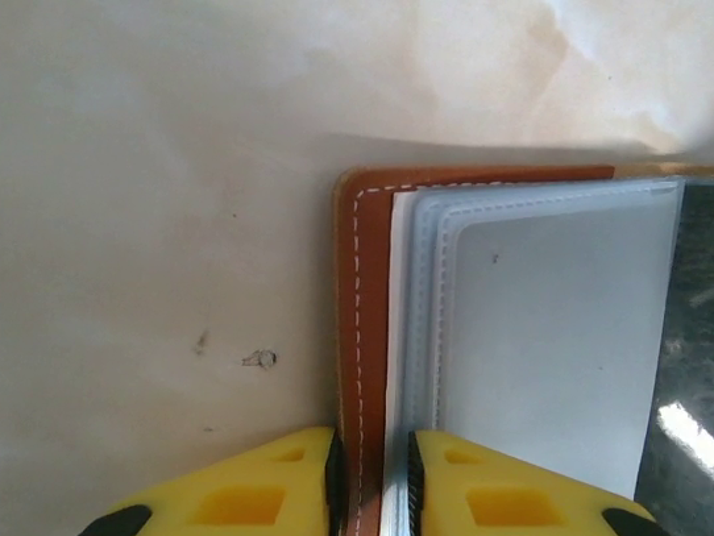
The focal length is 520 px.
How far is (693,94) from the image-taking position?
107 mm

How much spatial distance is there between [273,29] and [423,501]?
70 mm

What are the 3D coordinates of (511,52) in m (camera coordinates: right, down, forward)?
(0.026, -0.037, 0.087)

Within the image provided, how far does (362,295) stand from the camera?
82 mm

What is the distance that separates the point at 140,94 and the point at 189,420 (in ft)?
0.161

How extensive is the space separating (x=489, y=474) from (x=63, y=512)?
0.064 meters

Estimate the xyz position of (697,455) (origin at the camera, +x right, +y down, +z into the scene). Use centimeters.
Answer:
(7.6, 4.2, 11.3)

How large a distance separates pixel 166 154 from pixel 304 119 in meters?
0.020

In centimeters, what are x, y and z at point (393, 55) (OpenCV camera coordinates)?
(0.6, -3.3, 7.9)

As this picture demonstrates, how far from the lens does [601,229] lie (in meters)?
0.094

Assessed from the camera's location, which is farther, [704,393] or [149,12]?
[704,393]

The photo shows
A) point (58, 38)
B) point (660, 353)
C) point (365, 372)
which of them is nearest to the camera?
point (58, 38)

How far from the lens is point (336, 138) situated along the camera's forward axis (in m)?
0.079

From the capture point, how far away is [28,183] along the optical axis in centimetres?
6.5

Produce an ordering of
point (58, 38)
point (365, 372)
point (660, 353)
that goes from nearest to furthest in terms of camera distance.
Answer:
point (58, 38), point (365, 372), point (660, 353)

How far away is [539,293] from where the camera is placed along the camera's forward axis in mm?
93

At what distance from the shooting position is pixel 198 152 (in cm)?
7.2

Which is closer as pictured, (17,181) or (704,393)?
(17,181)

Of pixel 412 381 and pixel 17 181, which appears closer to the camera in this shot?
pixel 17 181

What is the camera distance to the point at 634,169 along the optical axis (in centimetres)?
10.5

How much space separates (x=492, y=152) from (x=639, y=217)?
32 mm

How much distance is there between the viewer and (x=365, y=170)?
0.263 feet

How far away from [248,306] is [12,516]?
0.148ft
